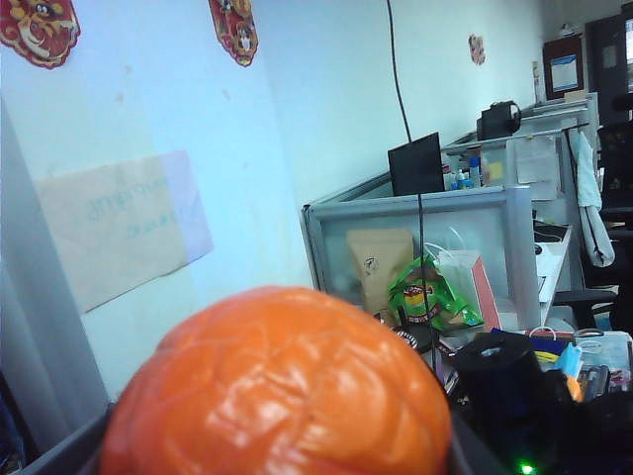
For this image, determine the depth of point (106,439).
8.3 cm
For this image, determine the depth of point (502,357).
34.6 cm
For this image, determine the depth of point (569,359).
82.8 cm
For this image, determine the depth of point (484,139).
260.6 cm
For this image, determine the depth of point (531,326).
110.3 cm
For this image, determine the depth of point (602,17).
471.1 cm
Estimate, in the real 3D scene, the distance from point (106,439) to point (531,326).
117.0 cm
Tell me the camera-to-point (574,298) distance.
158.2 cm
